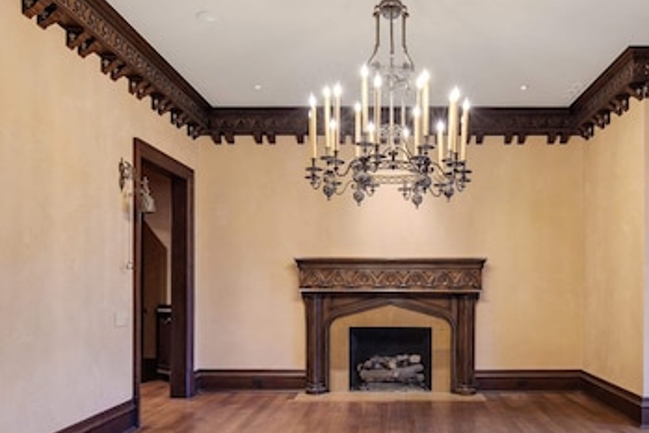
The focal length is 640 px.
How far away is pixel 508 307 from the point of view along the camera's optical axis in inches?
287

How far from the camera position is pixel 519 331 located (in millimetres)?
7252

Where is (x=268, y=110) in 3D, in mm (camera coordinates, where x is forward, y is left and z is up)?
(7754, 614, 1201)

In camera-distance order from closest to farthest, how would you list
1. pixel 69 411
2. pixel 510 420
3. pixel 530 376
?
pixel 69 411 < pixel 510 420 < pixel 530 376

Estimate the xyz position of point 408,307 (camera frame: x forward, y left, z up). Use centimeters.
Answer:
(742, -99, -107)

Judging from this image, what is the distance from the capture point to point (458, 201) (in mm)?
7498

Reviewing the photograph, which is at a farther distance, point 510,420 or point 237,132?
point 237,132

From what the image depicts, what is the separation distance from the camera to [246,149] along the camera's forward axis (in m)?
7.86

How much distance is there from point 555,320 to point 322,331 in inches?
107

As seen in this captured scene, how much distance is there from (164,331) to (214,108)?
120 inches

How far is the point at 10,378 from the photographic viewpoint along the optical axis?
397 cm

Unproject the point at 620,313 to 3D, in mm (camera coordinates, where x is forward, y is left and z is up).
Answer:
(5951, -2887, -937)

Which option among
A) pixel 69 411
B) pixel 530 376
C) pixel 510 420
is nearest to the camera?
pixel 69 411

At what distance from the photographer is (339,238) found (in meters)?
7.59

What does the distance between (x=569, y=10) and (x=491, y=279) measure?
343cm

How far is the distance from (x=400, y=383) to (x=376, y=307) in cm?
101

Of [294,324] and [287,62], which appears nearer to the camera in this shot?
[287,62]

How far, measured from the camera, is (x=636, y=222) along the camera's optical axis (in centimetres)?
564

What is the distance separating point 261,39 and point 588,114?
3.56 meters

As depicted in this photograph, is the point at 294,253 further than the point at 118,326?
Yes

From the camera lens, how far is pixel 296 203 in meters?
7.69

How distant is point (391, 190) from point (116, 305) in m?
3.39

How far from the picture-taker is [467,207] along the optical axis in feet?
24.5
